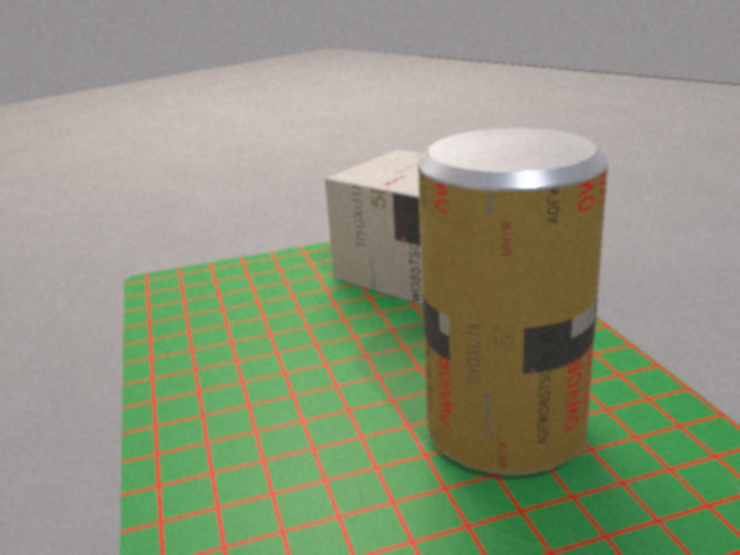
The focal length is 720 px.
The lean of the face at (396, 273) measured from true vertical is 0°.
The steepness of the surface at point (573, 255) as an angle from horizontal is 90°.
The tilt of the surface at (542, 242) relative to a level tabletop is 90°.
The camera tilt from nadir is 65°.
